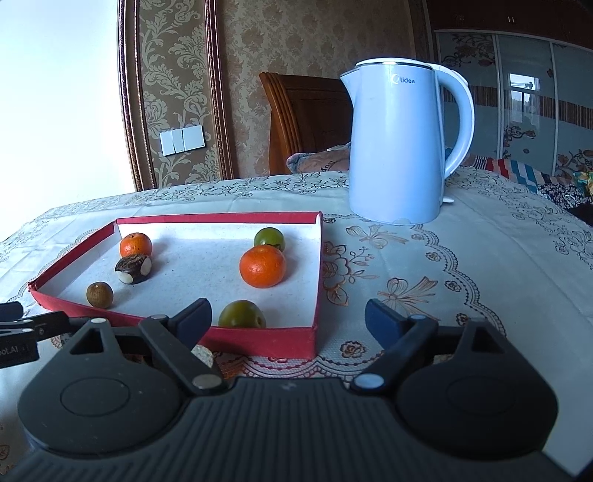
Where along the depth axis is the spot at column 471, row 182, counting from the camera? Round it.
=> 53 cm
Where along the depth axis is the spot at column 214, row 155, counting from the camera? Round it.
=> 107 cm
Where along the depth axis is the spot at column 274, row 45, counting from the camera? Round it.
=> 114 cm
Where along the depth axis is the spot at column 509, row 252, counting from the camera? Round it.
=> 26 cm
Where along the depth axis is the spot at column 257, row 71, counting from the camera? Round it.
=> 112 cm
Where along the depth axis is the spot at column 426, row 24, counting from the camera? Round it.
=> 216 cm
